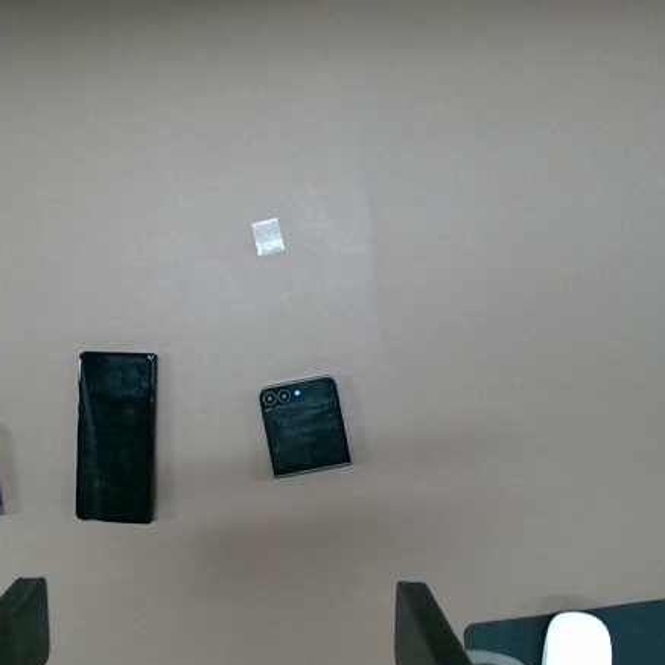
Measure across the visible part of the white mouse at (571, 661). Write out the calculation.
Real span ≈ 6.0 cm
Endpoints: (542, 661), (612, 661)
Span in pixels = 612 - 542 = 70 px
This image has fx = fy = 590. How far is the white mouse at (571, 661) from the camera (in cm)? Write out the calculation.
Distance = focal length · real span / span in pixels = 590 · 6.0 / 70 = 50.6 cm
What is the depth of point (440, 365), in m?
0.530
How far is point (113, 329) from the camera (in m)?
0.540
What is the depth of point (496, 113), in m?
0.509
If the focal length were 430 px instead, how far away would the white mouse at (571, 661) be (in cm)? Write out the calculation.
Distance = focal length · real span / span in pixels = 430 · 6.0 / 70 = 36.9 cm
